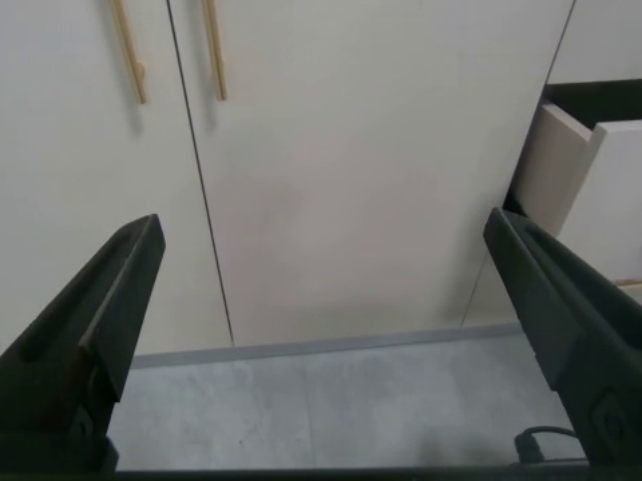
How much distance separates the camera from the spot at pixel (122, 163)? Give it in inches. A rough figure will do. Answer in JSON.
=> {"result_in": 18}
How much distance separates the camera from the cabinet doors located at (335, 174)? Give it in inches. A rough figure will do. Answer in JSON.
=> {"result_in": 20}
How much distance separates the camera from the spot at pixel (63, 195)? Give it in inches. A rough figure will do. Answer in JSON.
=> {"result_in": 18}
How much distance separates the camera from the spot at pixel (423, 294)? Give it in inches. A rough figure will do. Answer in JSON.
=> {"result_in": 27}
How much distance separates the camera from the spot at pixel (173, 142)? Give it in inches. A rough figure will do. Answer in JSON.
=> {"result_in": 18}
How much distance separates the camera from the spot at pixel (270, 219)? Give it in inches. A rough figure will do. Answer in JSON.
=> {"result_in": 21}
